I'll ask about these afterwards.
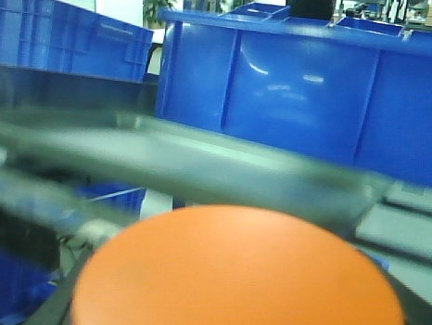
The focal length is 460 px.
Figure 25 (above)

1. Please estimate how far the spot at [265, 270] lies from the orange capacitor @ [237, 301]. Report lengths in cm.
0.9 cm.
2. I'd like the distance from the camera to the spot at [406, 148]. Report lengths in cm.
56.4 cm.
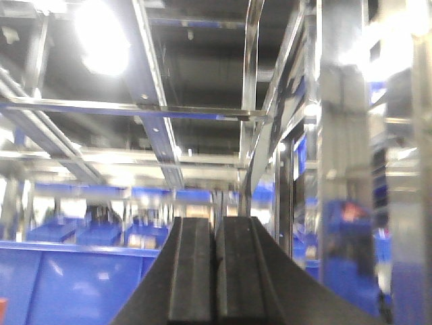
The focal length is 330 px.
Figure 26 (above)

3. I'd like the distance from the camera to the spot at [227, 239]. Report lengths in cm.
9.5 cm.
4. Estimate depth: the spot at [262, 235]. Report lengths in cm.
10.0 cm.
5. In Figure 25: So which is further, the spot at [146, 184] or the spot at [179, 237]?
The spot at [146, 184].
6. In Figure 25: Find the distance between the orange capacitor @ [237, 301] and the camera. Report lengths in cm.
7.0 cm.
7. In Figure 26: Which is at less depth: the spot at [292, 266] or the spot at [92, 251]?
The spot at [292, 266].
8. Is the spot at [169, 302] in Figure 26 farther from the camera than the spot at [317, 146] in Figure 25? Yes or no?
No.
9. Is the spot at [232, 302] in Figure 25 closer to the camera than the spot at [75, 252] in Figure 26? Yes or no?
Yes.
